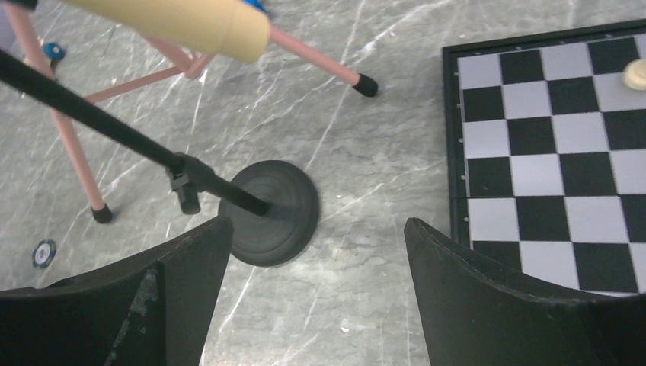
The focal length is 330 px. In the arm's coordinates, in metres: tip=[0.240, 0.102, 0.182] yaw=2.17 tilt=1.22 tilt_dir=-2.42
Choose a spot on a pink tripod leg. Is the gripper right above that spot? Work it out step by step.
Pink tripod leg: at (19, 17)
Where the gripper would land: (385, 260)
Offset right in the picture ≈ -0.250 m
Offset up in the picture ≈ 0.179 m
Picture right, in the arm's axes = (cos(yaw), sin(yaw)) = (cos(2.17), sin(2.17)) = (-0.564, 0.826)
Picture up, in the arm's axes = (-sin(yaw), cos(yaw)) = (-0.826, -0.564)
Move = offset right × picture right + offset up × picture up = -0.250 × (-0.564, 0.826) + 0.179 × (-0.826, -0.564) = (-0.007, -0.307) m
Target = tip + move = (0.240, 0.102) + (-0.007, -0.307) = (0.233, -0.205) m
Distance to move = √((-0.007)² + (-0.307)²) = 0.307 m
Lined up (within 0.02 m)? 0.307 ≥ 0.02, so no
